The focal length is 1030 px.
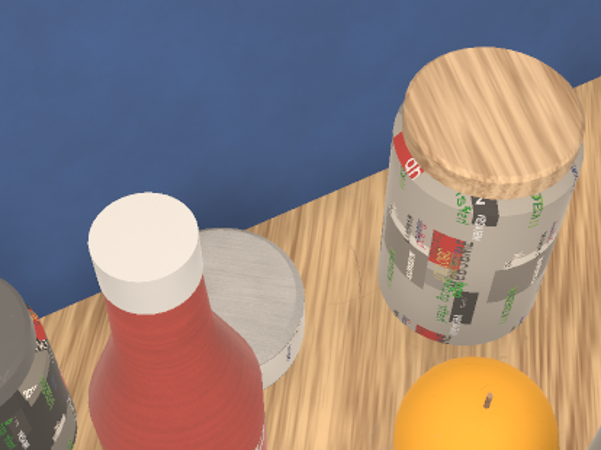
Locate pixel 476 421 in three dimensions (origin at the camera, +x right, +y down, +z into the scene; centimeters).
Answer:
(7.4, 8.2, 43.0)

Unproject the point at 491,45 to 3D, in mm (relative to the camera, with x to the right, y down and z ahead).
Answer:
(104, -98, 552)

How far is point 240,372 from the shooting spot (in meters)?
0.345

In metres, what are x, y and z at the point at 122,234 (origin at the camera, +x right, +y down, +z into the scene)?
(-0.049, 0.003, 0.286)

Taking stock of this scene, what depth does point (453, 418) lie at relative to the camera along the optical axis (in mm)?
432

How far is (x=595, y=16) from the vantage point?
0.582 metres

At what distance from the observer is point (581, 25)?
581mm

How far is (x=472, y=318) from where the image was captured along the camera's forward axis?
49.8 cm

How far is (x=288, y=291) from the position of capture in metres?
0.505

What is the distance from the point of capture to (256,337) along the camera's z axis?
19.31 inches

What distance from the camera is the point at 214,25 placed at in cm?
43.9

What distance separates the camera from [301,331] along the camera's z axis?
0.511 m
